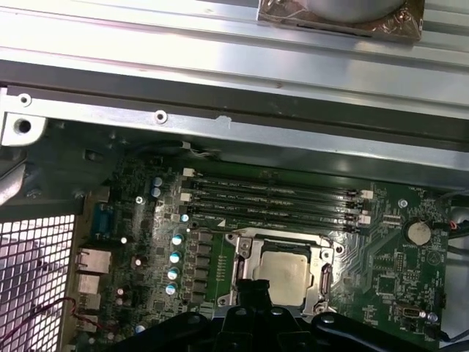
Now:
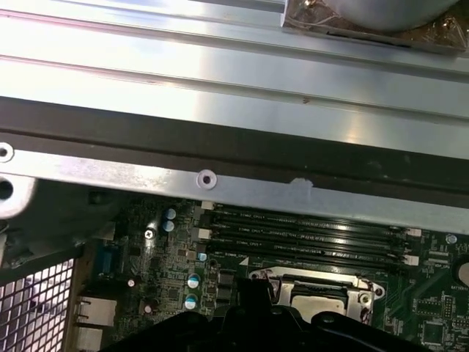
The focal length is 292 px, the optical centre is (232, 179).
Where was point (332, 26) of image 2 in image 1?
[300, 19]
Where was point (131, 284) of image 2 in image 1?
[124, 241]
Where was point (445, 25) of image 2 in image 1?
[401, 17]
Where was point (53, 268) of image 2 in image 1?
[57, 218]
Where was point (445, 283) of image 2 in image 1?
[398, 242]
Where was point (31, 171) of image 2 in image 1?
[42, 113]
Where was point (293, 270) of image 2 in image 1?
[264, 231]
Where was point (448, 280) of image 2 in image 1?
[400, 239]
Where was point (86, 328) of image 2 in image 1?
[85, 275]
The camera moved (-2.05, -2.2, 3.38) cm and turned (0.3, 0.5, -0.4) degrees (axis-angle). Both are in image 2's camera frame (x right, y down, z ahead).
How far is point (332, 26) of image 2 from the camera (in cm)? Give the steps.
Match in image 1: (300, 19)
Lens distortion: small
With the camera's turn undone = (300, 19) rotated by (-0.3, -0.5, 0.4) degrees = (298, 22)
Disparity in x = 298 - 332 = -34 px
Pixels from centre = 298 - 232 = 66 px
Depth = (focal length * move right - pixels from centre * move ahead) / disparity = (292 * (-2.05) - 66 * 3.38) / (-34) = (-598.6 - 223.08) / (-34) = -821.68 / (-34) = 24.2 cm
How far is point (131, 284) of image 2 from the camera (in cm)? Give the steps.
Match in image 1: (124, 241)
Lens distortion: small
With the camera's turn undone = (124, 241) rotated by (-0.3, -0.5, 0.4) degrees = (121, 242)
Disparity in y = 242 - 284 = -42 px
Pixels from centre = 242 - 179 = 63 px
Depth = (focal length * move down - pixels from centre * move ahead) / disparity = (292 * (-2.2) - 63 * 3.38) / (-42) = (-642.4 - 212.94) / (-42) = -855.34 / (-42) = 20.4 cm
